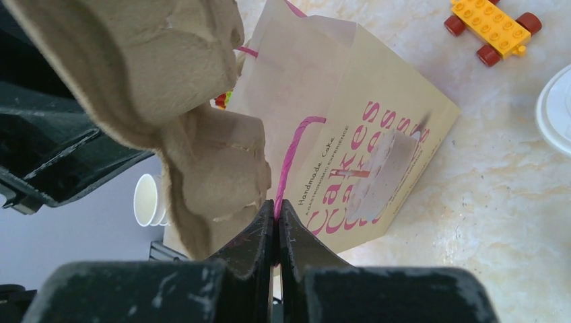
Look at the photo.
* **the white lid at <553, 101> lateral offset from jaws:** right by 23 cm
* **gripper approach distance the white lid at <553, 101>:** 11 cm
